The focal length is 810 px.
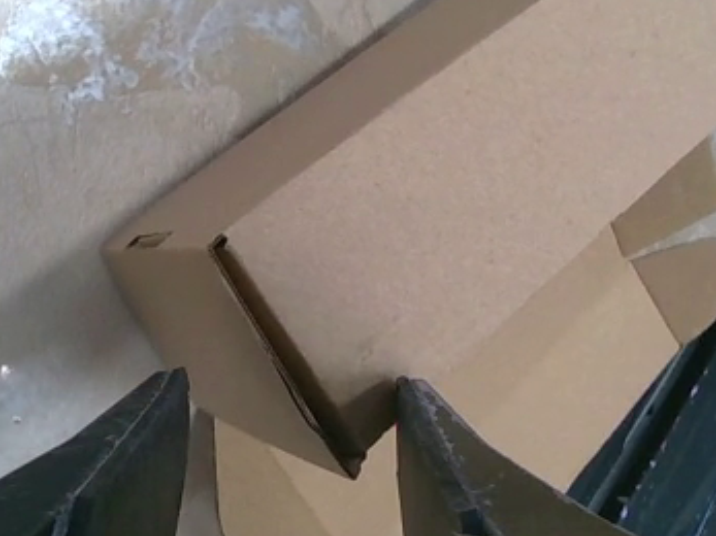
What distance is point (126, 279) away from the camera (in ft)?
0.644

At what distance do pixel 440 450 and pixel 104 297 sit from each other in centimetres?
13.3

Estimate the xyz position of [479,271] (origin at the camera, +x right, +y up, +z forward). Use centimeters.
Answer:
(2.3, -0.1, 15.7)

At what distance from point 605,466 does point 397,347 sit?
28.6 centimetres

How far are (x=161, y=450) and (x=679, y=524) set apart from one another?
38.4 cm

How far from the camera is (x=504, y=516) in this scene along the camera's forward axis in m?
0.083

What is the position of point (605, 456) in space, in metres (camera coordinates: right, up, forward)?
(0.120, -0.092, 0.395)

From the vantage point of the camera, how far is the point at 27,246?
19.7cm

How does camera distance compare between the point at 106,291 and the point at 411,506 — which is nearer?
the point at 411,506

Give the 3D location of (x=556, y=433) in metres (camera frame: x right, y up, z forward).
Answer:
(0.083, -0.069, 0.340)

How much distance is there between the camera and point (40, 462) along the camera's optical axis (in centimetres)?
9.8

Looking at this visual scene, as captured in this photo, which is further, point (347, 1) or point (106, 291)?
point (347, 1)

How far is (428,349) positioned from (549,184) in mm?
46

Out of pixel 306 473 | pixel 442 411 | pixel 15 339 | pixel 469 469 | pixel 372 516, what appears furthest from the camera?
pixel 372 516

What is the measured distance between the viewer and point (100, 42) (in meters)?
0.208

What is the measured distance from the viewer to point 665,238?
0.374 meters

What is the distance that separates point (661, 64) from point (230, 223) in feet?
0.368

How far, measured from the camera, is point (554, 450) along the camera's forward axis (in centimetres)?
33.9

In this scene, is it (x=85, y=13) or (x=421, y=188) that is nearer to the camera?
(x=421, y=188)

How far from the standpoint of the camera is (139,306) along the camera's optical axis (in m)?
0.202

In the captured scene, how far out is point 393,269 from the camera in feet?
0.481

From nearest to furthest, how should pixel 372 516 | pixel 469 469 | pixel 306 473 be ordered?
pixel 469 469
pixel 306 473
pixel 372 516

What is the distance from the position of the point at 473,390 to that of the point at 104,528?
0.232m
